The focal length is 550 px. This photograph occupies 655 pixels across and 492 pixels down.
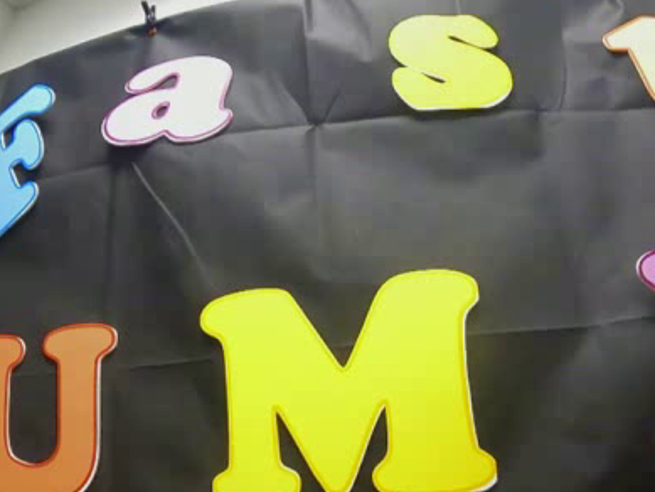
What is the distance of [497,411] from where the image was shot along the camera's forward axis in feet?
1.665

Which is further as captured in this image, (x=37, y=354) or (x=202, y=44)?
(x=202, y=44)

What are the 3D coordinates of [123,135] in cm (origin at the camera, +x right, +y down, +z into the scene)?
(-29.7, -20.2, 74.7)

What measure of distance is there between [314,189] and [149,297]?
248 millimetres

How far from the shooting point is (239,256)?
62.6 cm

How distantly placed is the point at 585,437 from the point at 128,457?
0.511 m

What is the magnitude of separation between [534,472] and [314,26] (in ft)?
2.563

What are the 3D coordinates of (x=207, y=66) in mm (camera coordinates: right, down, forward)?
(-183, -331, 789)

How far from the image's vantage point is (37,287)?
25.36 inches

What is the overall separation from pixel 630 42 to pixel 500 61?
24.2cm

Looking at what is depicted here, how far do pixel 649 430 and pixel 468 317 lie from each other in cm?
25.6

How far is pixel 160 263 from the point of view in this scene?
63.4 cm

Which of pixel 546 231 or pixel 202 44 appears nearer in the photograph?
pixel 546 231

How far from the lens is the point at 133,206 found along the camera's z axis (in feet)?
2.235

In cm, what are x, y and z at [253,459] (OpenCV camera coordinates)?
(-8.0, 24.7, 50.7)

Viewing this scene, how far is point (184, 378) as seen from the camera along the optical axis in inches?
22.03

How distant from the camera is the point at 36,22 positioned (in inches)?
40.81

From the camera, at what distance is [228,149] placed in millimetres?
708

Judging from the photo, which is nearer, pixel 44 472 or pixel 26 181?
pixel 44 472

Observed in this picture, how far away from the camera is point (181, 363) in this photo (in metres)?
0.569

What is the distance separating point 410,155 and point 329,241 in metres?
0.169
